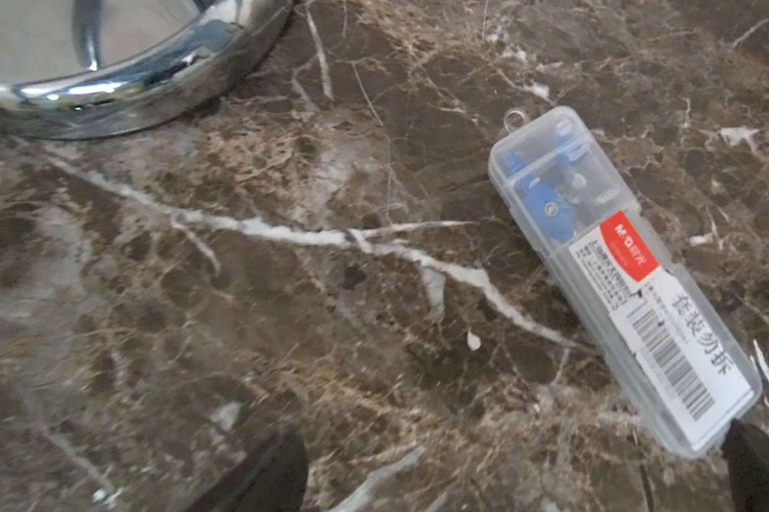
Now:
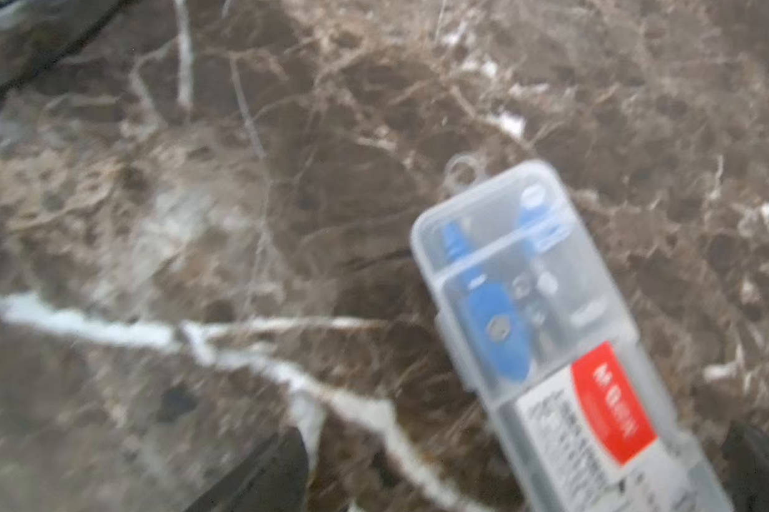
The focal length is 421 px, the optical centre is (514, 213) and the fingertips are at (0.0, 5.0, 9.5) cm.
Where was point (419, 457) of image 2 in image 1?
[507, 301]
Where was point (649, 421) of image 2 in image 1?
[653, 256]
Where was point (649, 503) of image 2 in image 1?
[658, 303]
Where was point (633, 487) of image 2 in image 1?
[647, 294]
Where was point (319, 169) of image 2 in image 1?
[418, 130]
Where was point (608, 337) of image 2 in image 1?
[622, 209]
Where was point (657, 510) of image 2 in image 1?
[664, 306]
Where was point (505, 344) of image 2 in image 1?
[556, 217]
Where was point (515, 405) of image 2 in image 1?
[567, 250]
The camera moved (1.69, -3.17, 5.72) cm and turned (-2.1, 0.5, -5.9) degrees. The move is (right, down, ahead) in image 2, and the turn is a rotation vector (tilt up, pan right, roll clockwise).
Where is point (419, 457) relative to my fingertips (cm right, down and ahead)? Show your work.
Match in image 1: (507, 301)
Lens distortion: small
With the camera's turn undone = (507, 301) rotated by (2.1, -0.5, 5.9) degrees = (495, 284)
Disparity in y = 284 - 457 = -173 px
Pixels from centre = 284 - 213 = 71 px
Depth = (focal length * move down - pixels from centre * move ahead) / disparity = (421 * (-3.17) - 71 * 5.72) / (-173) = (-1334.57 - 406.12) / (-173) = -1740.69 / (-173) = 10.1 cm
Right of the camera: about -2.3 cm
Down from the camera: about 5.5 cm
From the fingertips = (right, down, depth) - fingertips = (-2.3, 5.5, 10.1) - (0.0, 5.0, 9.5) = (-2.3, 0.5, 0.6) cm
Between the fingers? maybe
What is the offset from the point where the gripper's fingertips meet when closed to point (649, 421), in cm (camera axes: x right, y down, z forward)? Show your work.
Match in image 1: (653, 256)
Lens distortion: small
With the camera's turn undone = (653, 256) rotated by (2.1, -0.5, 5.9) degrees = (644, 254)
Disparity in y = 254 - 421 = -167 px
Pixels from centre = 254 - 213 = 41 px
Depth = (focal length * move down - pixels from centre * move ahead) / disparity = (421 * (-3.17) - 41 * 5.72) / (-167) = (-1334.57 - 234.52) / (-167) = -1569.09 / (-167) = 9.4 cm
Right of the camera: about 3.0 cm
Down from the camera: about 4.4 cm
From the fingertips = (right, down, depth) - fingertips = (3.0, 4.4, 9.4) - (0.0, 5.0, 9.5) = (3.0, -0.6, -0.1) cm
Between the fingers? maybe
